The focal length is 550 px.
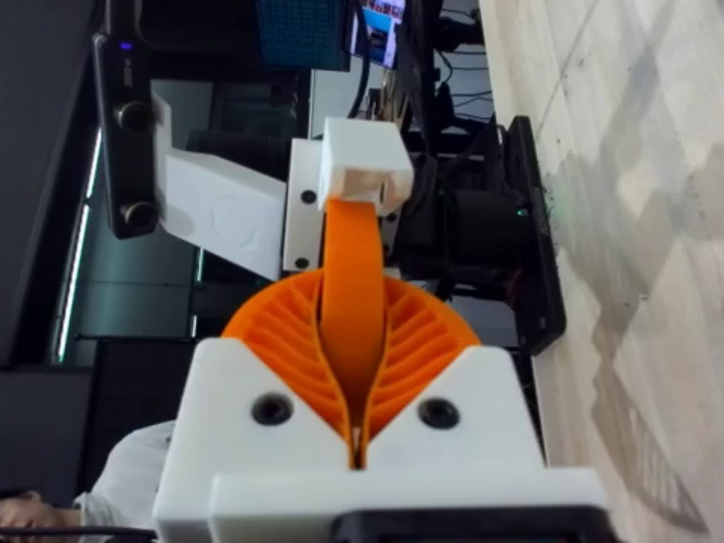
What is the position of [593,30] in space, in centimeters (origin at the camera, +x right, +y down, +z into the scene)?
(15.4, -16.1, 37.2)

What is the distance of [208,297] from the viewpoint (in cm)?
329.1

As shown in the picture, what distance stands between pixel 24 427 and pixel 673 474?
2.363 m

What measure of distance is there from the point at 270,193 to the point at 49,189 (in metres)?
2.553

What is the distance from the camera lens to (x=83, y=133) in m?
2.764

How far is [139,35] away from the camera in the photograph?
0.953 ft

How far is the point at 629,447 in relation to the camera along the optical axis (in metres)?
0.317

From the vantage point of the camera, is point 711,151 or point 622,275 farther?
point 622,275

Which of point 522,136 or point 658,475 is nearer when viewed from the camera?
point 658,475

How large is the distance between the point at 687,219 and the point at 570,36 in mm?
195

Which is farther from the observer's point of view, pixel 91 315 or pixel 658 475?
pixel 91 315

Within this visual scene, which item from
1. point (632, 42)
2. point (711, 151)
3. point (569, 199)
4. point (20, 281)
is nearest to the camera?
point (711, 151)

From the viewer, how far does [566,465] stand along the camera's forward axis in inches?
15.49

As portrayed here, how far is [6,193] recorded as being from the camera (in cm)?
239.1

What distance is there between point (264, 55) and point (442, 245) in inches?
85.52

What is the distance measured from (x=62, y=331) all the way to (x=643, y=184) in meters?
2.877

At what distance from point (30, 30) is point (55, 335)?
1484mm

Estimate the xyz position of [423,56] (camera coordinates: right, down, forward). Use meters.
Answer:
(0.105, -0.374, 0.958)

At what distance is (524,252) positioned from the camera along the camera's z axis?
44.4 cm

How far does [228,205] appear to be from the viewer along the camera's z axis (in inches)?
12.48

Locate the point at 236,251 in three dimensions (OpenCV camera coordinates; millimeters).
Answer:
(-75, -12, 325)

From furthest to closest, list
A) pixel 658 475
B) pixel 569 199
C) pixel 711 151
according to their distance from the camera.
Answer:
pixel 569 199
pixel 658 475
pixel 711 151

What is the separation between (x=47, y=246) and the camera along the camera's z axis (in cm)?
248.8
